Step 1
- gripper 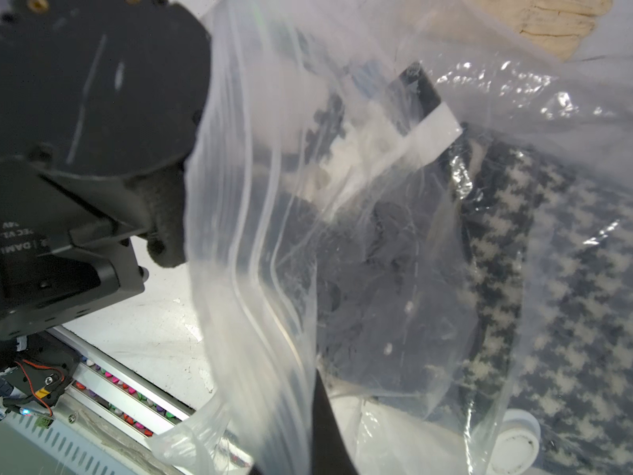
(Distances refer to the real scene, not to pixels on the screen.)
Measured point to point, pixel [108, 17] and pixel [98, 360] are 41.5 cm apart.
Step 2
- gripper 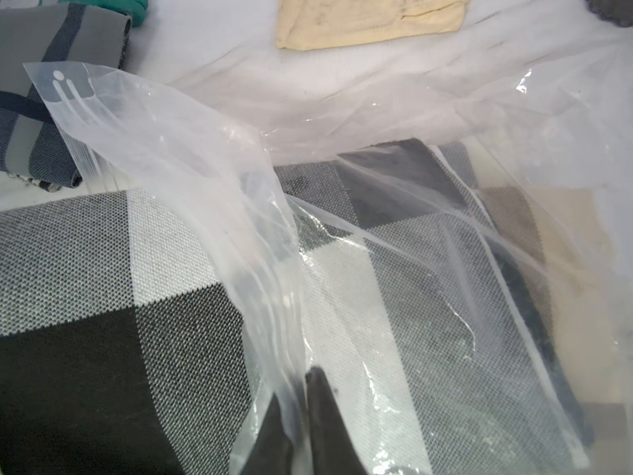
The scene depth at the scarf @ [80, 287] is 12.2 cm.
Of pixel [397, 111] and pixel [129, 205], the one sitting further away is pixel [397, 111].
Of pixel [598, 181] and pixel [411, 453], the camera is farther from pixel [598, 181].
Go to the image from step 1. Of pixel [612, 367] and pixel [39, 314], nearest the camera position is pixel [39, 314].
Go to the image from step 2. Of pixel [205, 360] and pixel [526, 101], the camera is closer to pixel [205, 360].
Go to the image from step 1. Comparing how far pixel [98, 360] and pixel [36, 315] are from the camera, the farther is pixel [98, 360].
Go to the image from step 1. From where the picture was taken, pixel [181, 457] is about 32.0 cm away.
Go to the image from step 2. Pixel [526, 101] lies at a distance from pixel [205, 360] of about 38.5 cm.
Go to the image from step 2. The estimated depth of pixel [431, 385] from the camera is 15.6 cm.
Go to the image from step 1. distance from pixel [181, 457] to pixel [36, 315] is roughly 31.3 cm
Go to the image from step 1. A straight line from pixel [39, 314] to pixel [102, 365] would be 31.0 cm long.
